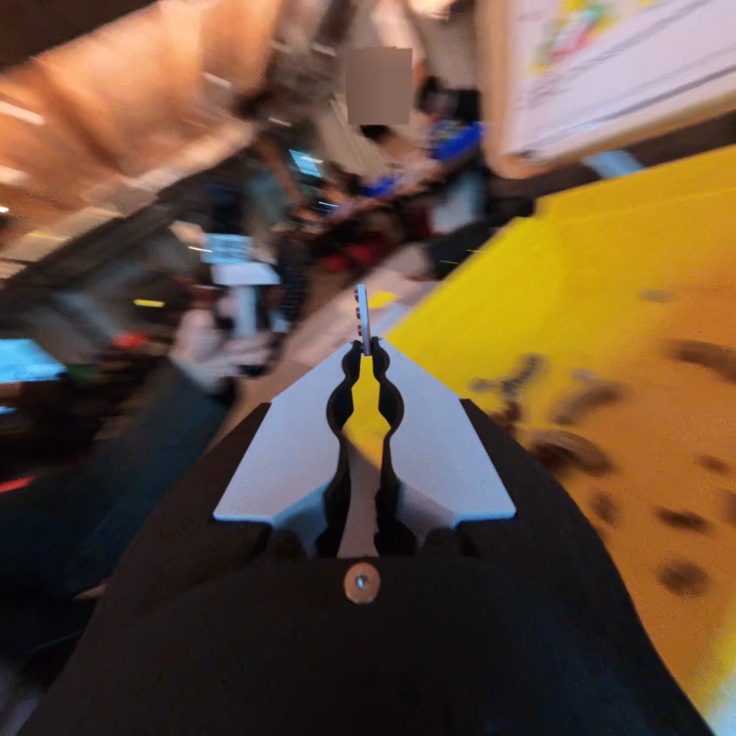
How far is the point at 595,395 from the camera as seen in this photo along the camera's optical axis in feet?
0.71

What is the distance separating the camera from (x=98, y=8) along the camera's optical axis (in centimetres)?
222.4

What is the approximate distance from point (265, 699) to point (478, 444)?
2.47 inches

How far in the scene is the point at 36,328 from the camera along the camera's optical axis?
15.746 ft

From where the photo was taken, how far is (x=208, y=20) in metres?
3.52

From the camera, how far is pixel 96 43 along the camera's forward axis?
312.1 centimetres

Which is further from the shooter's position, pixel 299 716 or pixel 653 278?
pixel 653 278

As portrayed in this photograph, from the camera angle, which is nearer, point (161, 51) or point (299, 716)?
point (299, 716)

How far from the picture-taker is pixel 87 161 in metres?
4.30

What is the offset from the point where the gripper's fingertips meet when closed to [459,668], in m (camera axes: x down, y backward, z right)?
(0.054, 0.112, 0.014)

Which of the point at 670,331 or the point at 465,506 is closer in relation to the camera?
the point at 465,506

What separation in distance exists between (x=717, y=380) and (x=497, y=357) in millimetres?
144

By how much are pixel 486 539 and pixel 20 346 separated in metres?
6.90

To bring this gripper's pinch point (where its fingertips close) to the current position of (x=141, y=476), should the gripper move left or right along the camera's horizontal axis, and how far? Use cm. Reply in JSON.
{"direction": "left", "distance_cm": 24.5}

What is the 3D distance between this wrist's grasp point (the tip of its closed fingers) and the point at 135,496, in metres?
0.34

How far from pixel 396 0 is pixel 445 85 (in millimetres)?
1077

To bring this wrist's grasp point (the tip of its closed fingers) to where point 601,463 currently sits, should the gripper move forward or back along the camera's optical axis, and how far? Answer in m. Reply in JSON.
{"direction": "forward", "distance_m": 0.031}

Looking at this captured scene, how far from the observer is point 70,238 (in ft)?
15.49

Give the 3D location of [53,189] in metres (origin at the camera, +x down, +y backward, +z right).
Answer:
(-2.499, -4.334, -4.409)

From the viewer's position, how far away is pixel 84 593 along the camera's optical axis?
331 millimetres

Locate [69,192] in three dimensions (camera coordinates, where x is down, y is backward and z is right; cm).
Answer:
(-252.5, -444.6, -430.2)

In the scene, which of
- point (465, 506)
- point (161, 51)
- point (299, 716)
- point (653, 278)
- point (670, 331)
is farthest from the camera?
point (161, 51)

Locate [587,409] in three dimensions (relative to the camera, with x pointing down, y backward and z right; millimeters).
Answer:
(29, -219, 155)

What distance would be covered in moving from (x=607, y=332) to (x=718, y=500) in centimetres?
15.1

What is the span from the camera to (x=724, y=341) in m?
0.21

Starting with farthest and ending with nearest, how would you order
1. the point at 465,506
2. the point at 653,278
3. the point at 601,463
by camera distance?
the point at 653,278 → the point at 601,463 → the point at 465,506

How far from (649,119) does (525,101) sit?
0.13m
